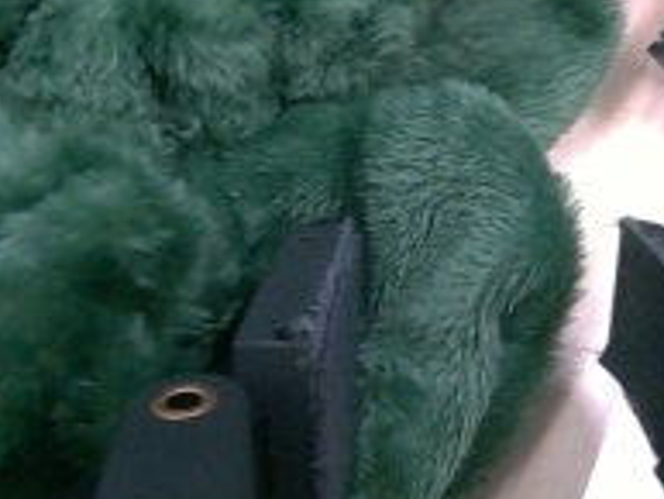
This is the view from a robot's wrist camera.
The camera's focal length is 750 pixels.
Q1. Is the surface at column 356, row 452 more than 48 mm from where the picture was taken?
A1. Yes

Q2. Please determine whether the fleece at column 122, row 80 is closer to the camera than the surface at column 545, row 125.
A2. Yes

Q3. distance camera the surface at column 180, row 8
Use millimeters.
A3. About 101 mm

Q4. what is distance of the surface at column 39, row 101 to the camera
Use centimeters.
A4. About 10.0 cm

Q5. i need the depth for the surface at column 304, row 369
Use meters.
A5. About 0.068 m

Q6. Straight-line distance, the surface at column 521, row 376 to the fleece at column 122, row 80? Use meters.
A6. About 0.068 m

